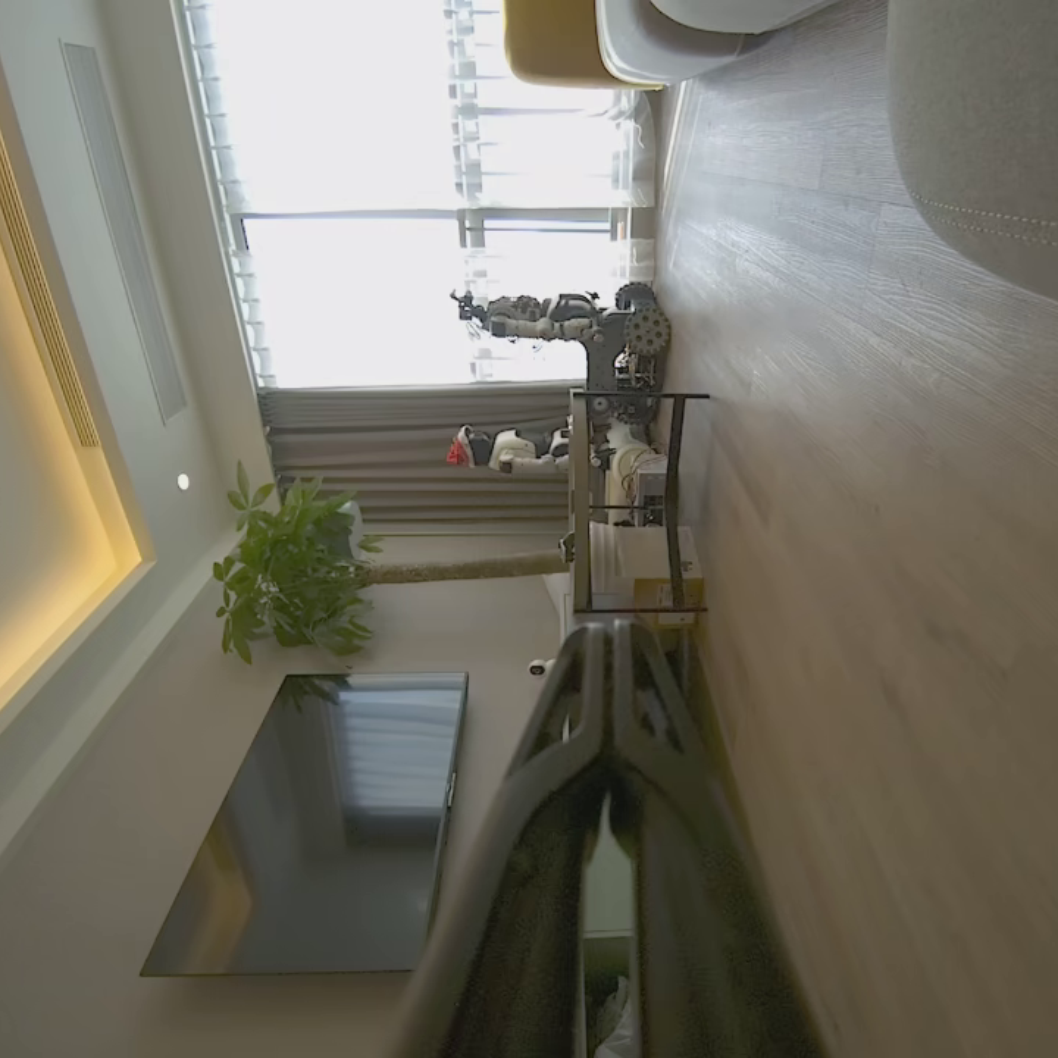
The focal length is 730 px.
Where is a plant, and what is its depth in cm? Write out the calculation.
Location: (299, 572)
Opposite edges: (211, 568), (352, 554)
Size in pixels = √((352 − 211)² + (568 − 554)²) = 142 px
True size ≈ 72.3 cm
Distance = focal length × true size ÷ size in pixels = 730 × 72.3 ÷ 142 = 371.7 cm
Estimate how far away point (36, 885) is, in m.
2.467
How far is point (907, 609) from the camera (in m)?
1.096
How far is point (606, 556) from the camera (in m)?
2.874
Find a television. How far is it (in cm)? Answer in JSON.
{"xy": [328, 822], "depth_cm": 250.9}
